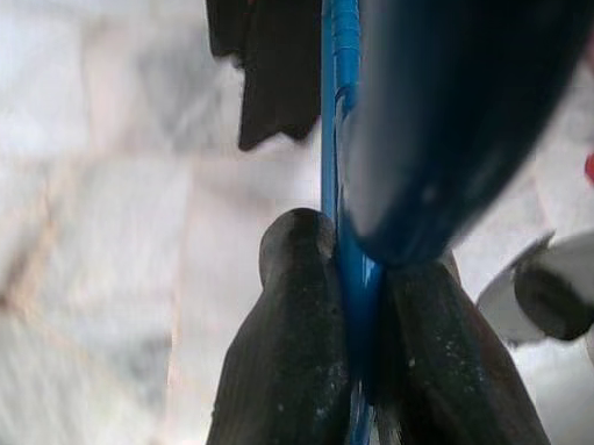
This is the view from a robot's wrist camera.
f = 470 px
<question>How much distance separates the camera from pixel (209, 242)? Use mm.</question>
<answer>773 mm</answer>
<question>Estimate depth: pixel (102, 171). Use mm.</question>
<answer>772 mm</answer>
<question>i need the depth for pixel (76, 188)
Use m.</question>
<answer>0.761 m</answer>
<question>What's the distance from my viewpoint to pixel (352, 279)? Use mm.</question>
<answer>77 mm</answer>
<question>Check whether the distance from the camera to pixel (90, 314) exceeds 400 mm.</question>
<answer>Yes</answer>
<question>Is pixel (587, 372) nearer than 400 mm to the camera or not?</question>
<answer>No</answer>
